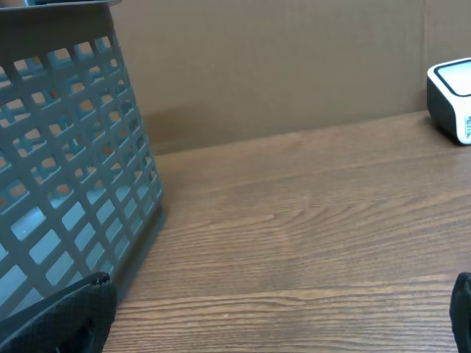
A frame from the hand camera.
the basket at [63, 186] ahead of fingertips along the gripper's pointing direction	16.1 centimetres
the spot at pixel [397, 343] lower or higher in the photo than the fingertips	Lower
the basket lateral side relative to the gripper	Left
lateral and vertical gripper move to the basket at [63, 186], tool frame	17.9 centimetres to the left, 5.0 centimetres down
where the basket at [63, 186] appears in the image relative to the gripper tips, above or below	Above
